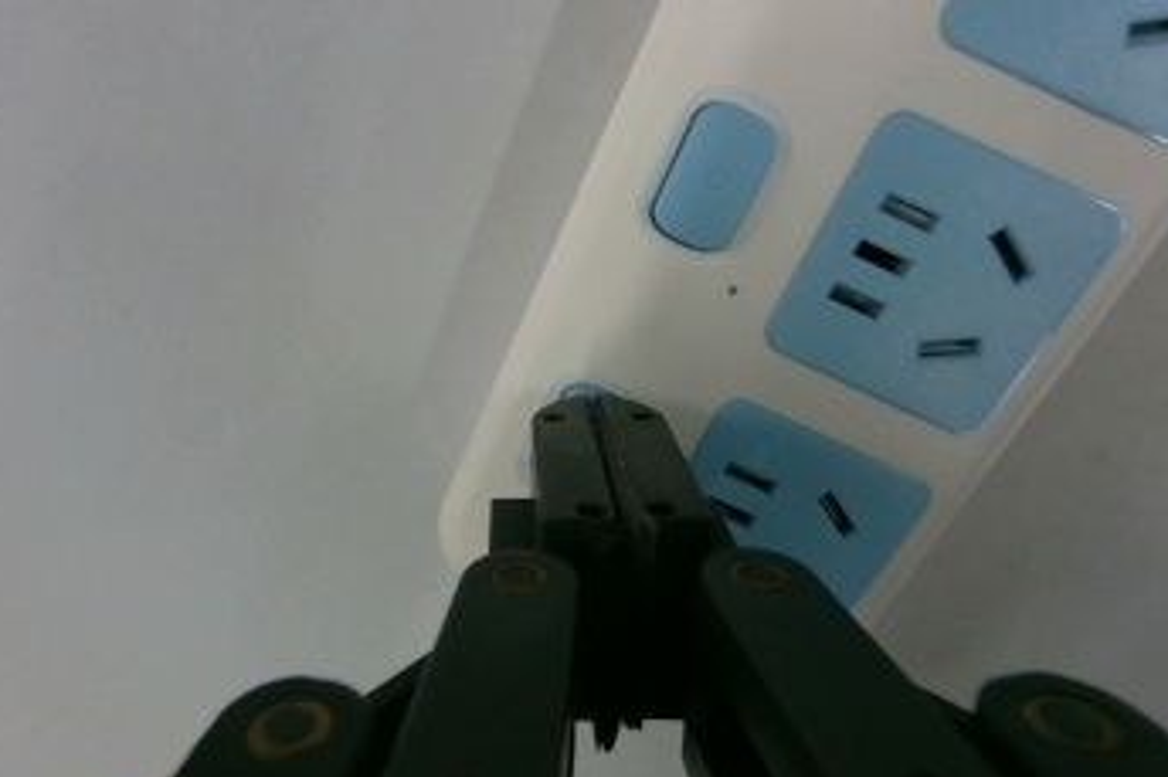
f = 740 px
Operator: If the gripper drifted off the white power strip and ended up over the blue button at (721,164), which way did it drift, left or right?
[1] left
[2] right
Robot: [1]
Operator: Name the side of the white power strip where the blue button at (721,164) isn't, right or left.
[1] left
[2] right
Robot: [2]
